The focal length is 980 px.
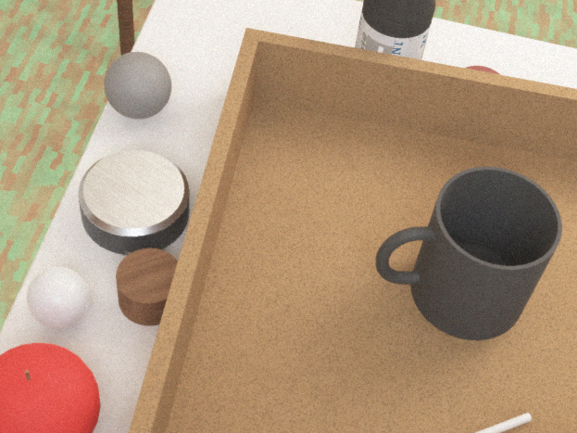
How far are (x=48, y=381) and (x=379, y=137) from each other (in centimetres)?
37.4

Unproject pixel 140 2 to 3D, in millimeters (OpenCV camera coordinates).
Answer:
(-308, -445, 2035)

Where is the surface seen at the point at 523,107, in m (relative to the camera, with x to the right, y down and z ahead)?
(0.197, -0.092, 0.815)

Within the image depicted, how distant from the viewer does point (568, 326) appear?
2.469 ft

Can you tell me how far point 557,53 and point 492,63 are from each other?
70 mm

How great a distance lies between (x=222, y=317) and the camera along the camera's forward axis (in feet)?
2.401

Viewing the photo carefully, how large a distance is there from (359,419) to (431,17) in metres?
0.332

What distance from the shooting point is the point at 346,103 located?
33.39 inches

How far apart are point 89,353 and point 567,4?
172.7cm

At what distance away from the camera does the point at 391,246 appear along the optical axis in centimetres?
69.4

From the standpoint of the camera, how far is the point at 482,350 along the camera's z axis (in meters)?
0.733

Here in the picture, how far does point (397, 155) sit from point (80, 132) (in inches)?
42.82

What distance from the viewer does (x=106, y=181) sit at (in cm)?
75.8

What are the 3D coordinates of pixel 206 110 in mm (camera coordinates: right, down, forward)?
(-72, -93, 858)

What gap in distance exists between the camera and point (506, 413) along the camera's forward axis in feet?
2.310

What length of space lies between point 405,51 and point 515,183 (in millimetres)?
163

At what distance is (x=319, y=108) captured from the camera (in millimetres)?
858

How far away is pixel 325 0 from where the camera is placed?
3.141ft
